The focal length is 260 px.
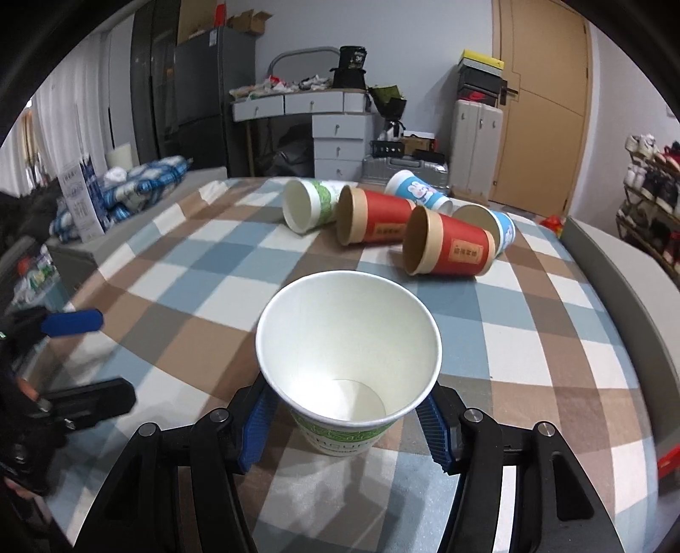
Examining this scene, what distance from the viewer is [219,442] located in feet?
0.204

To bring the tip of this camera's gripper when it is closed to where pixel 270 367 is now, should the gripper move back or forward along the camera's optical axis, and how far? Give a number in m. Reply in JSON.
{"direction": "back", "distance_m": 0.041}

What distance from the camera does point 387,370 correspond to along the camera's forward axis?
0.422 feet

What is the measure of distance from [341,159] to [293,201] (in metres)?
1.372

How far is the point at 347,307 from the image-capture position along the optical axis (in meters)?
0.124

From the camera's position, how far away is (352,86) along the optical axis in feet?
3.981

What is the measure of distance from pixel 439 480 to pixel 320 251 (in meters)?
0.247

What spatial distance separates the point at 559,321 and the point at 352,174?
5.031 ft

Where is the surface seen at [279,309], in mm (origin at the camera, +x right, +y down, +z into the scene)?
(-28, 6, 105)

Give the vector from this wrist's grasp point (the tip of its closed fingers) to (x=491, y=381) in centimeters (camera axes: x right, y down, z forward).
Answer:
(10.4, 2.7, 3.6)

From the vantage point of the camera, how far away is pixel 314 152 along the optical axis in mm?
1487

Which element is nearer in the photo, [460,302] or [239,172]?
[460,302]

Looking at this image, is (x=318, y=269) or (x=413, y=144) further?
(x=413, y=144)

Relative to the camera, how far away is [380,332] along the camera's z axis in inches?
4.88

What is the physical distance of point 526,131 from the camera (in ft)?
4.309

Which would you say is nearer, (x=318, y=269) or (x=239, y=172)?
(x=318, y=269)

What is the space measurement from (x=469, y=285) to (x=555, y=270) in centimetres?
17.4

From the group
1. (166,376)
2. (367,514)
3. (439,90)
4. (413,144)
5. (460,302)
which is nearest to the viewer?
(367,514)

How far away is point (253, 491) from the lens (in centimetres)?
10.6

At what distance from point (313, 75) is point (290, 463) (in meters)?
2.168

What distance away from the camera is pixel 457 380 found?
167 millimetres

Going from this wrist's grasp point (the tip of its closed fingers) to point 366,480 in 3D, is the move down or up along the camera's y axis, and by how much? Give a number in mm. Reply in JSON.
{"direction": "down", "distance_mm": 64}

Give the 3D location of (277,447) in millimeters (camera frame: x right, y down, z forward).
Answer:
(-40, 88, 129)

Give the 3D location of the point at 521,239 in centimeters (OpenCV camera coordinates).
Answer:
(28.3, -9.1, 35.3)

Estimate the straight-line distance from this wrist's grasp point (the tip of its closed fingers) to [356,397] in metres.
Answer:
0.026

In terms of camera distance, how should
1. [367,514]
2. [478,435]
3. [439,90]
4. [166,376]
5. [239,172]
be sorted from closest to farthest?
[478,435] < [367,514] < [166,376] < [439,90] < [239,172]

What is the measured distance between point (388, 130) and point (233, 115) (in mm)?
1099
